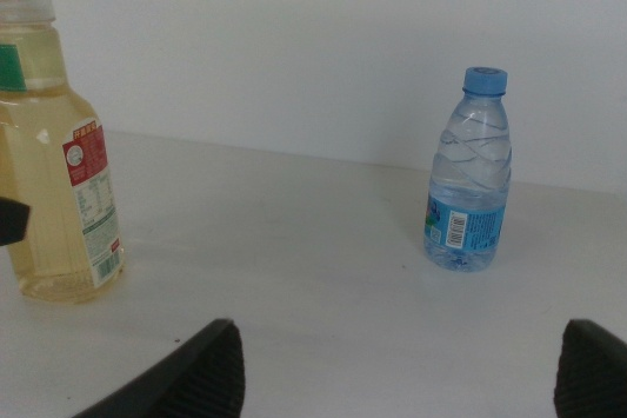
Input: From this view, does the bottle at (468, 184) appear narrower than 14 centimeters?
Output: Yes
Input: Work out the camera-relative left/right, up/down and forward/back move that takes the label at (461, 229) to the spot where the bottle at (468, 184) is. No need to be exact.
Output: Right: 0 centimeters, up: 4 centimeters and back: 2 centimeters
